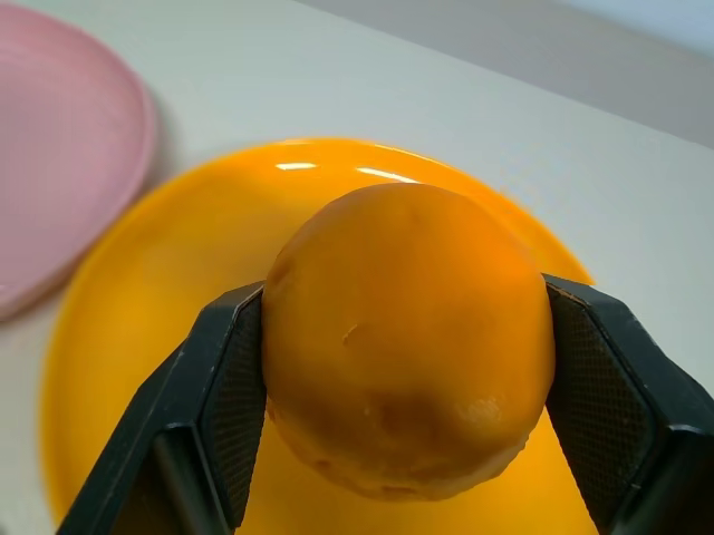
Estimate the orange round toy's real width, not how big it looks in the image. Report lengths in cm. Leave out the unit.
5.4
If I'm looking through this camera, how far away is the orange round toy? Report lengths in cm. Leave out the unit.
7.2
